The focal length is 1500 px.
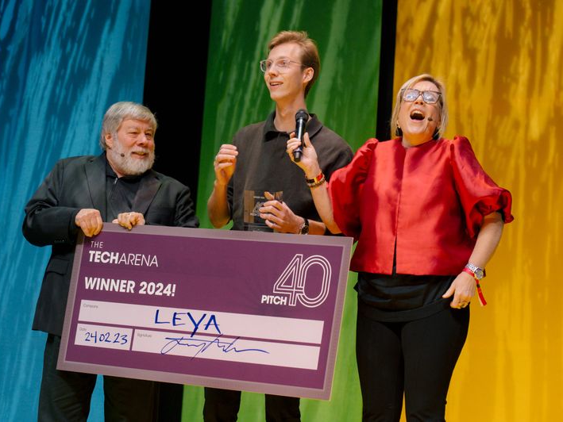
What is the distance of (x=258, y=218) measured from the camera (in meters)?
5.28

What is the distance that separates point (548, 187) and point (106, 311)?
2.67 meters

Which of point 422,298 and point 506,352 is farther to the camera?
point 506,352

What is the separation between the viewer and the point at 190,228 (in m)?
5.23

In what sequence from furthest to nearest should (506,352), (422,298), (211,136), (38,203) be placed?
1. (211,136)
2. (506,352)
3. (38,203)
4. (422,298)

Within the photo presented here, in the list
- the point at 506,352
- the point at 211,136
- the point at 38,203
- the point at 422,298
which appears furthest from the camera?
the point at 211,136

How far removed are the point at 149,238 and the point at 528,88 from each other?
261cm

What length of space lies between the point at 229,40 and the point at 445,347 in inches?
161

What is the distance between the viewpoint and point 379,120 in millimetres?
7543

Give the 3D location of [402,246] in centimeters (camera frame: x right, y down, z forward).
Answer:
(38, 11, 472)

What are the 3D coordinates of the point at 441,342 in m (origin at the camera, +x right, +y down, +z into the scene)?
(0.49, 0.40, 4.55)

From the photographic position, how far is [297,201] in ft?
17.5

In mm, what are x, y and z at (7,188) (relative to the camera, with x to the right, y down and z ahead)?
(-1545, -128, 8419)

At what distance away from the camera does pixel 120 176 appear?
18.9ft

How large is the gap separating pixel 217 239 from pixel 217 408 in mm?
616

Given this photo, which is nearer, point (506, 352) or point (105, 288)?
point (105, 288)

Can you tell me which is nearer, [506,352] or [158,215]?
[158,215]

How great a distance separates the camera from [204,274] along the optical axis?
201 inches

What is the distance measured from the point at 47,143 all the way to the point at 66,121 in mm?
171

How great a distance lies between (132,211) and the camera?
563 cm

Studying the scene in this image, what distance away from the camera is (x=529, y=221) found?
23.3ft

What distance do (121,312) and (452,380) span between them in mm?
2413

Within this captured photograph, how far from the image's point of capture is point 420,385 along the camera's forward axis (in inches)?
179
